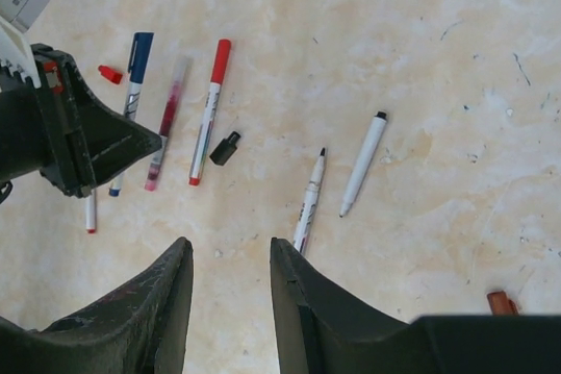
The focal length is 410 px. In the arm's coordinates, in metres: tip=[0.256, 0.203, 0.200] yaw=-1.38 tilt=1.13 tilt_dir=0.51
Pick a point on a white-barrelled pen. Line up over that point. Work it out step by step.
White-barrelled pen: at (374, 134)
Where the gripper would land: (372, 251)
Gap right in the picture ≈ 0.008 m
Gap up in the picture ≈ 0.087 m
Picture right, in the arm's axes = (cos(yaw), sin(yaw)) = (cos(-1.38), sin(-1.38)) = (0.190, -0.982)
Picture up, in the arm's axes = (-sin(yaw), cos(yaw)) = (0.982, 0.190)
Move = gap right × picture right + gap up × picture up = 0.008 × (0.190, -0.982) + 0.087 × (0.982, 0.190) = (0.087, 0.009) m
New position = tip + move = (0.256, 0.203) + (0.087, 0.009) = (0.343, 0.212) m
Distance to move = √(0.087² + 0.009²) = 0.087 m
Lined up before moving (within 0.02 m)? 0.087 ≥ 0.02, so no
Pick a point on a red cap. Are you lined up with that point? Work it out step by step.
Red cap: at (224, 49)
Where the gripper would land: (372, 251)
Gap right in the picture ≈ -0.125 m
Gap up in the picture ≈ 0.188 m
Picture right, in the arm's axes = (cos(yaw), sin(yaw)) = (cos(-1.38), sin(-1.38)) = (0.190, -0.982)
Picture up, in the arm's axes = (-sin(yaw), cos(yaw)) = (0.982, 0.190)
Move = gap right × picture right + gap up × picture up = -0.125 × (0.190, -0.982) + 0.188 × (0.982, 0.190) = (0.161, 0.158) m
New position = tip + move = (0.256, 0.203) + (0.161, 0.158) = (0.417, 0.361) m
Distance to move = √(0.161² + 0.158²) = 0.226 m
Lined up (within 0.02 m)? 0.226 ≥ 0.02, so no
